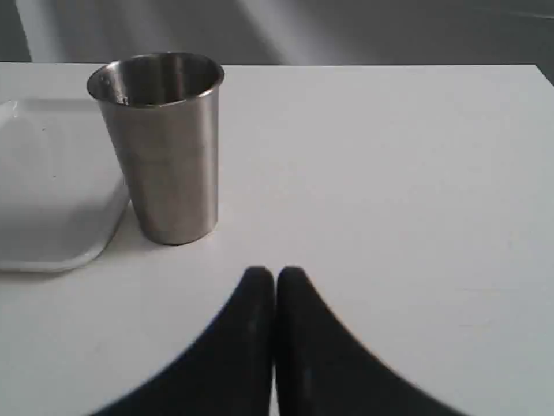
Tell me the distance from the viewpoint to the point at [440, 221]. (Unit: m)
approximately 0.418 metres
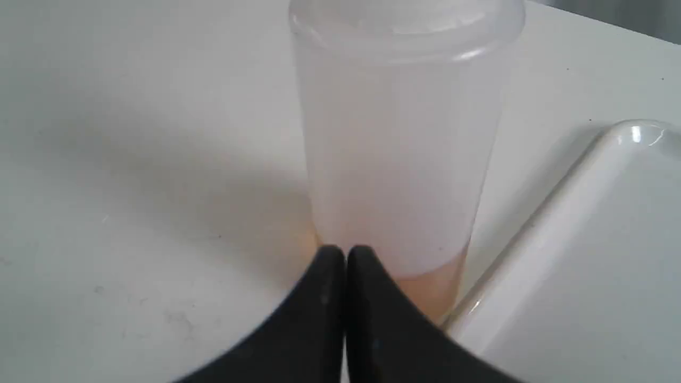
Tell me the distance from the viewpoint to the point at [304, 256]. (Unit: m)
approximately 0.255 metres
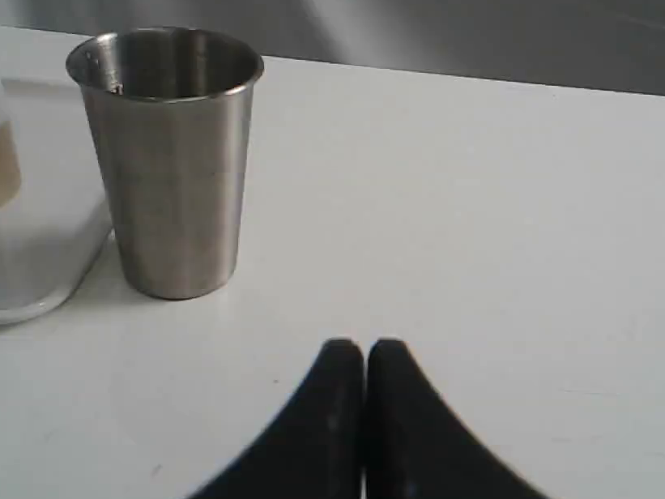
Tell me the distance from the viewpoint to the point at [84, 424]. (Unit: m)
approximately 0.317 metres
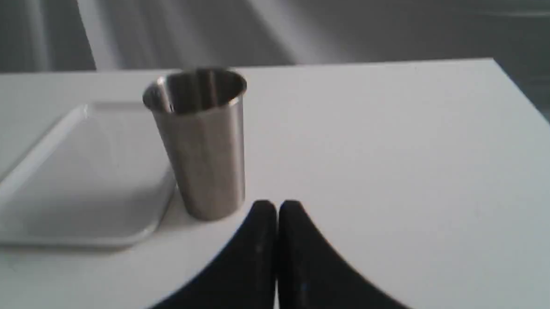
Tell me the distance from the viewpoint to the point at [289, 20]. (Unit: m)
approximately 1.116 metres
